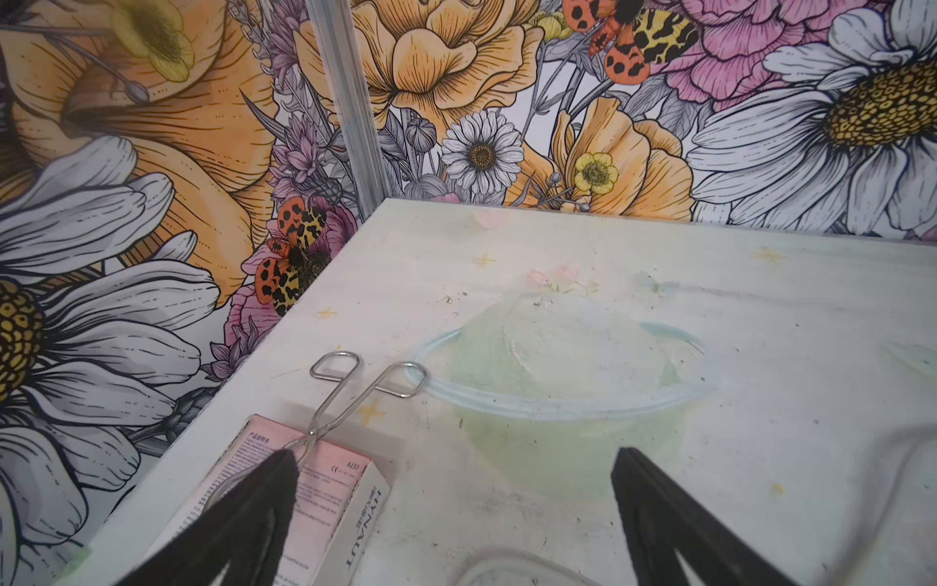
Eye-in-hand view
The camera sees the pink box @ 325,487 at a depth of 8 inches.
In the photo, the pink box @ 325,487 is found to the left of the gripper.
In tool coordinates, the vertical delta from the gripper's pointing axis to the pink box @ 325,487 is 4 inches down.
